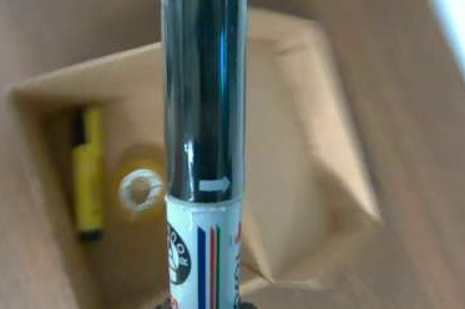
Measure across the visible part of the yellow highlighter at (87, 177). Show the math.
Actual size ~ 12.0 cm
Opposite edges: (87, 109), (87, 241)
Size in the image = 241 - 109 = 132 px
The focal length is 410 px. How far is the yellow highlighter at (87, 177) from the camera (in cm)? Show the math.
Distance from the camera = focal length * actual size / size in the image = 410 * 12.0 / 132 = 37.3 cm
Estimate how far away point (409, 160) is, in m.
0.421
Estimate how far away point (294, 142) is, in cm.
40.2
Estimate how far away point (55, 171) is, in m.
0.367
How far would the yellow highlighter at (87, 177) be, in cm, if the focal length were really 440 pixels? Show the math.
Distance from the camera = focal length * actual size / size in the image = 440 * 12.0 / 132 = 40.0 cm
